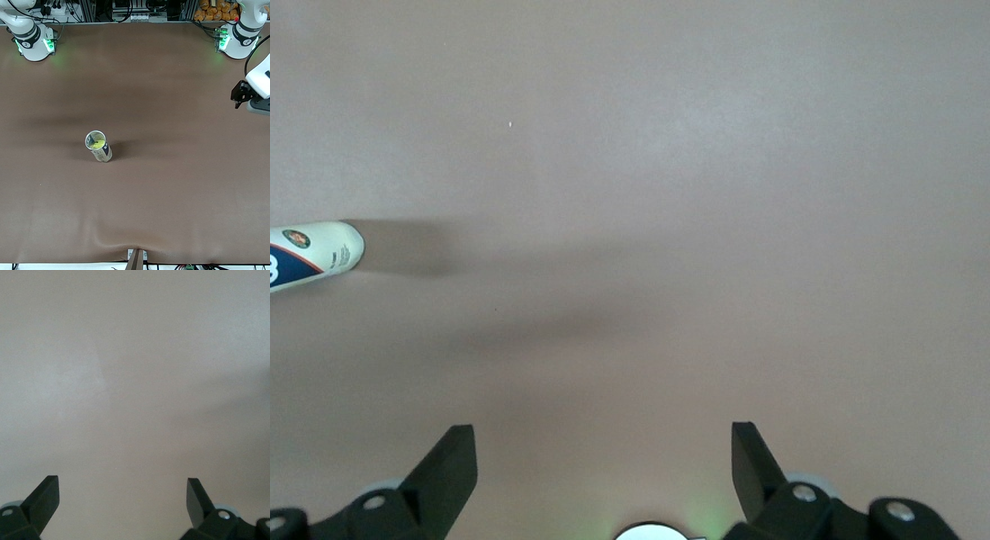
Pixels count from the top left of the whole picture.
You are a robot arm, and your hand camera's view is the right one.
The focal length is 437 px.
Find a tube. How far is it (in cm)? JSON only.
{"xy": [316, 258], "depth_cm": 51.1}
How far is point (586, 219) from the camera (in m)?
0.605
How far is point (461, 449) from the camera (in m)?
0.137
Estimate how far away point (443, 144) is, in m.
0.586
